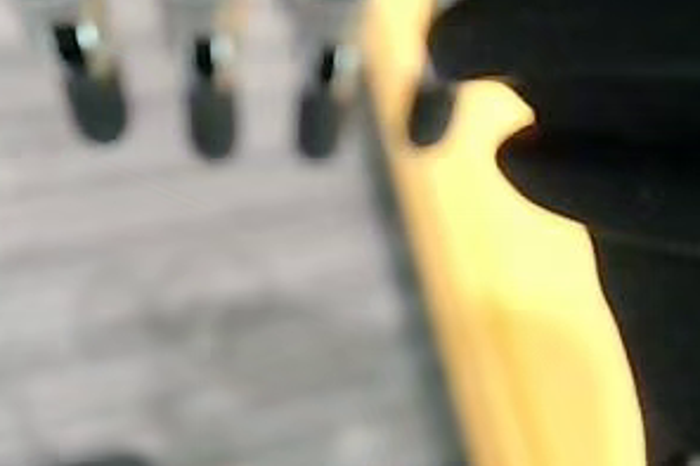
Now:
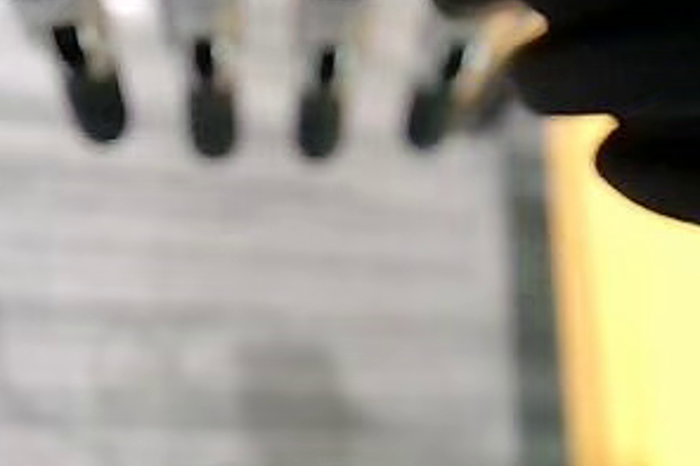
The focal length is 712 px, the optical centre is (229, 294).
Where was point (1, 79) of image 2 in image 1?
out of view
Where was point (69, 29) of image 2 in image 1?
on the gripper
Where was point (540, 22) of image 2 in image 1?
on the gripper
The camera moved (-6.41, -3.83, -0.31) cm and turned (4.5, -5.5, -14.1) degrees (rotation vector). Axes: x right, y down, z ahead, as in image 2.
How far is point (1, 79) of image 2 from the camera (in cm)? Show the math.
Same point in image 1: out of view, so can't triangulate
Depth ≈ 64.4 cm
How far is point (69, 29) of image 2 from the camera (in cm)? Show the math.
Same point in image 1: it moves with the camera, so can't triangulate
Depth ≈ 12.8 cm
